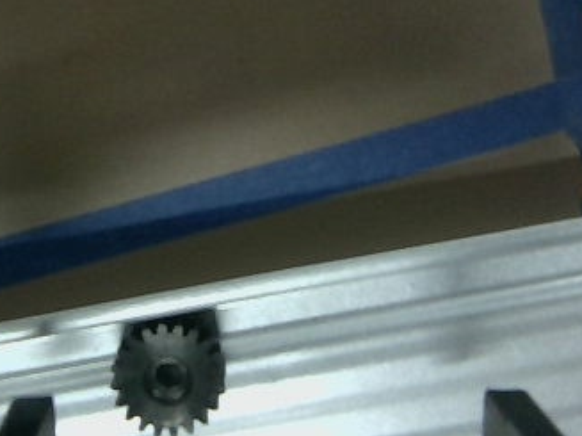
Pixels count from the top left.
**Question:** check: width of the small gear < 1.2 inches? Reply YES or NO.
**Answer:** YES.

**Question:** At what distance from the camera does the small gear appear (inches)?
**Answer:** Approx. 6.1 inches.

